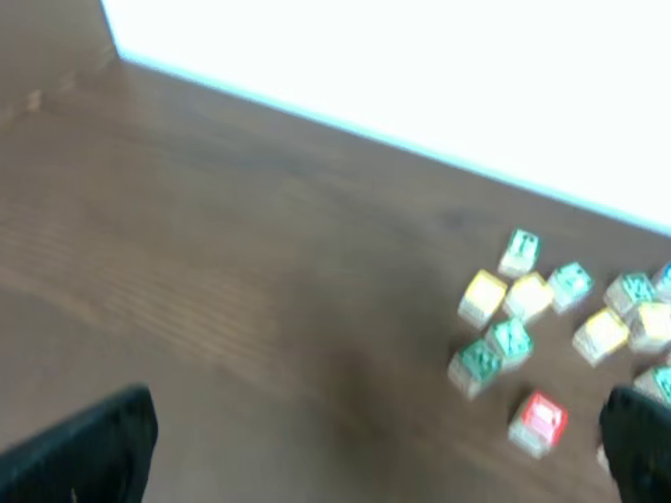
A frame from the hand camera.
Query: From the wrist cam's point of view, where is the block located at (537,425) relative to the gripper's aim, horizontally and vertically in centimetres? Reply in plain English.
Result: 12.6 cm right and 20.2 cm down to line up with the block located at (537,425).
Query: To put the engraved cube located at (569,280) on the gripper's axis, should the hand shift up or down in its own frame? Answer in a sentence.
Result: In the tool frame, pointing straight at the engraved cube located at (569,280) requires the gripper to move down.
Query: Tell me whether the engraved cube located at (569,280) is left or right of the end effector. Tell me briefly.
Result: Easy: right.
